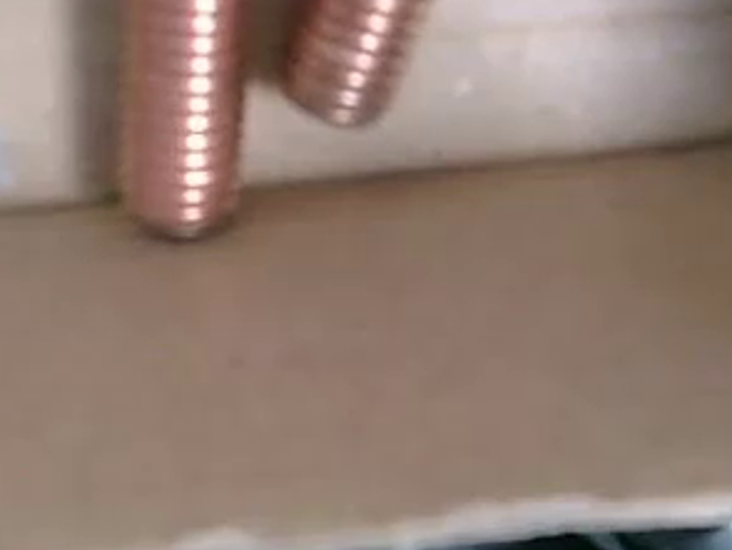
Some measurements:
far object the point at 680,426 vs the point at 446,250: The point at 446,250
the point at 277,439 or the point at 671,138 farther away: The point at 671,138
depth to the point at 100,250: 9.4 cm
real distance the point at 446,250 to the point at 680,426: 2.8 cm
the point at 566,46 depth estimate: 9.3 cm
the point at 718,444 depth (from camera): 6.2 cm
